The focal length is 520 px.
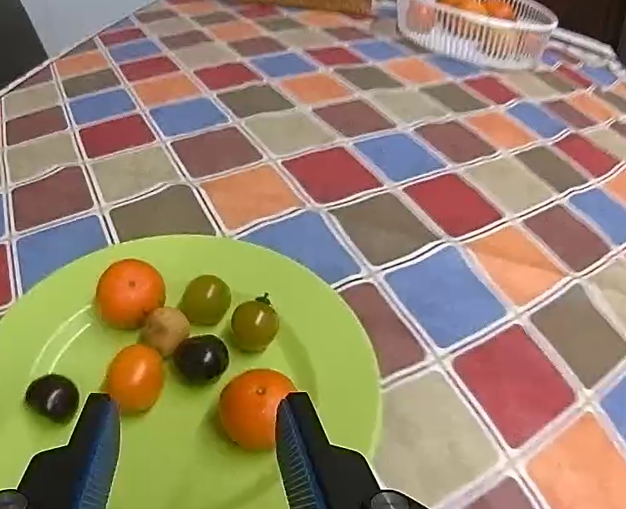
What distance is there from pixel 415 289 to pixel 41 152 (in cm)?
36.3

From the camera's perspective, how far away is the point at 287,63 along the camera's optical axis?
61.3 cm

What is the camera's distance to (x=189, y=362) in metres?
0.257

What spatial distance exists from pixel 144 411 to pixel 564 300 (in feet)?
0.966

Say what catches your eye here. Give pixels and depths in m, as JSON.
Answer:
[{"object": "plate", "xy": [162, 501], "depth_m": 0.216}]

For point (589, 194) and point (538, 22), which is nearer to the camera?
point (589, 194)

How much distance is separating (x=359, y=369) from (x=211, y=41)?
1.835 ft

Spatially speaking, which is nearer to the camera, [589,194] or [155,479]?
[155,479]

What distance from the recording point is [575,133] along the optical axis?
550mm

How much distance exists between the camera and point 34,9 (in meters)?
1.091

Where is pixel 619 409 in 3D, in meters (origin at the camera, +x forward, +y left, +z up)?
(0.281, -0.205, -0.095)

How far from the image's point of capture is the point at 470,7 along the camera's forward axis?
2.359ft

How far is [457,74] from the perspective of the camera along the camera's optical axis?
0.634 meters

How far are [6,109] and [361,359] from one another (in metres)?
0.503

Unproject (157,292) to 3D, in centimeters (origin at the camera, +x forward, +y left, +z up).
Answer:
(28.3, 8.8, -2.1)

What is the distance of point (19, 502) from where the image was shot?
0.068 metres

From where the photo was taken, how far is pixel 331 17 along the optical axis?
2.546 feet

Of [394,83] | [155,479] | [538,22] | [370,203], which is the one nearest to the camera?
[155,479]
